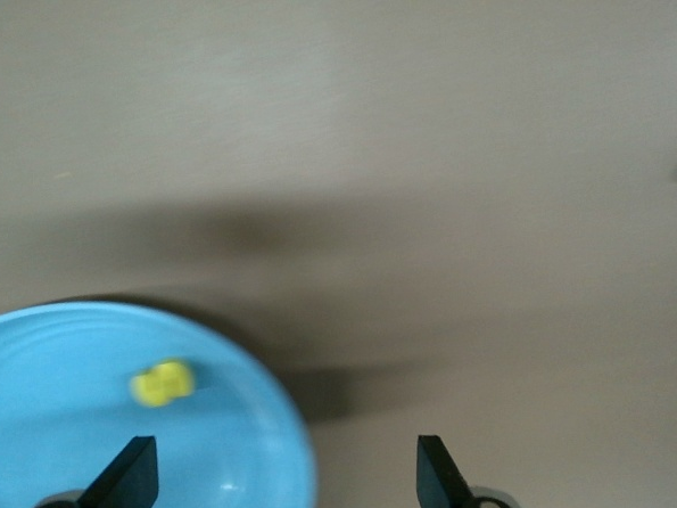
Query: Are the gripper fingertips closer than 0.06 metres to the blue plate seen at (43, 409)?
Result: no
